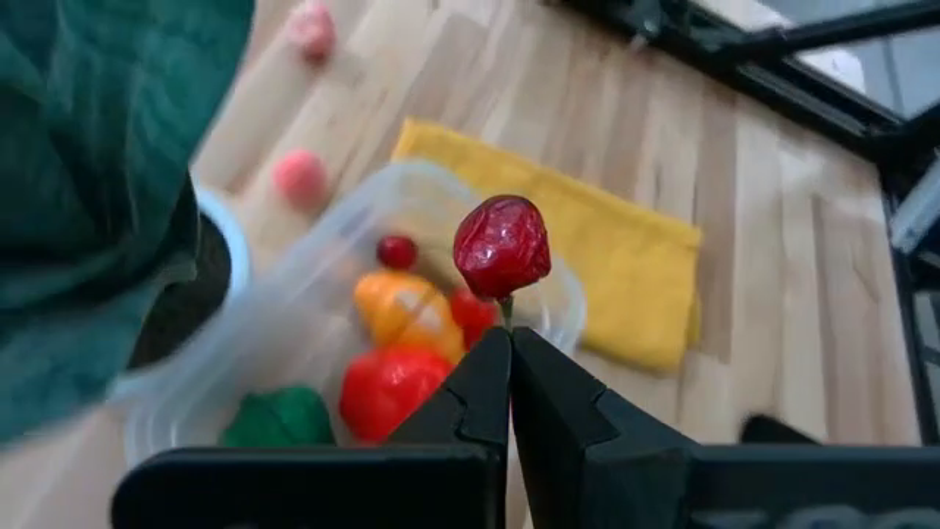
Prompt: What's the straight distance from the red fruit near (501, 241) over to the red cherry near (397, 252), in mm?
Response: About 179 millimetres, straight-line.

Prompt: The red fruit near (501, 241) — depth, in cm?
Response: The red fruit near (501, 241) sits about 10.1 centimetres away.

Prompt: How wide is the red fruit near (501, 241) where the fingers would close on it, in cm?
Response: 2.1 centimetres, roughly.

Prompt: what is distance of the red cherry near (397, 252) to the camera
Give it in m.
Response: I'd say 0.273 metres.

